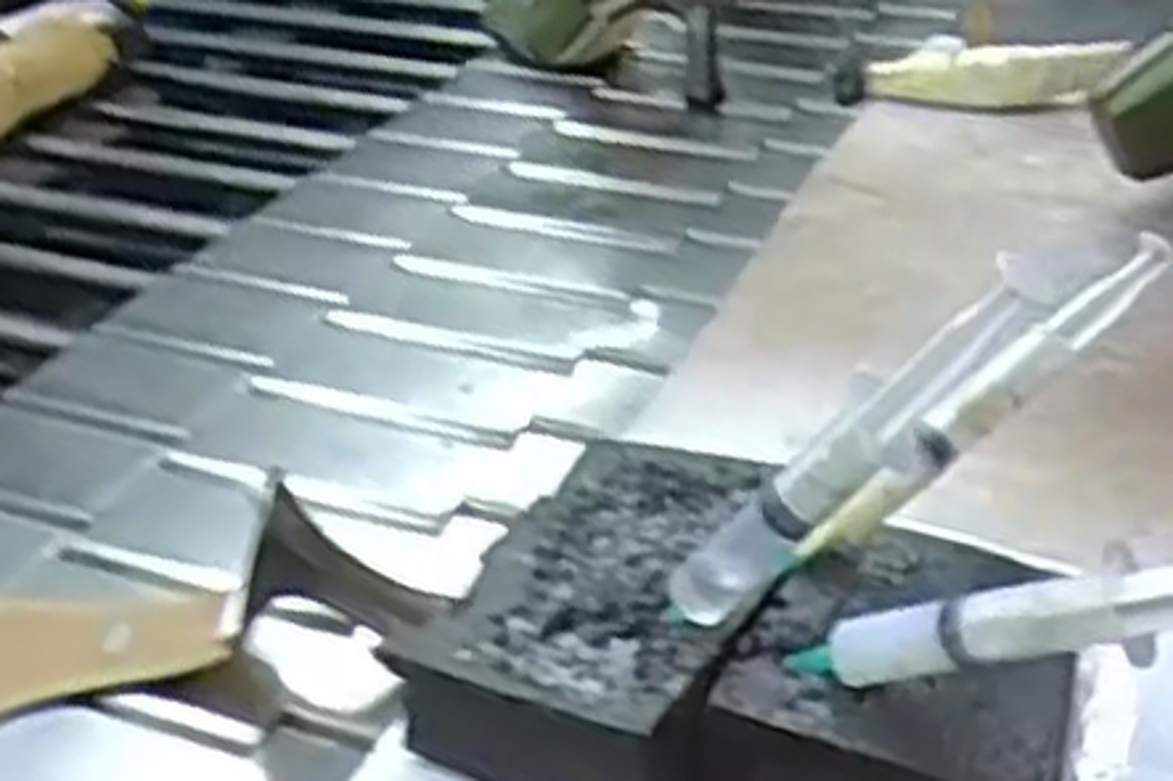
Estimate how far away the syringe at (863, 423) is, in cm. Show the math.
Endpoints: (681, 616), (1065, 251)
Actual size ≈ 12.8 cm
Apparent size = √((1065 - 681)² + (616 - 251)²) = 530 px
Focal length ≈ 1730 px
Depth = focal length × actual size / apparent size = 1730 × 12.8 / 530 = 41.8 cm
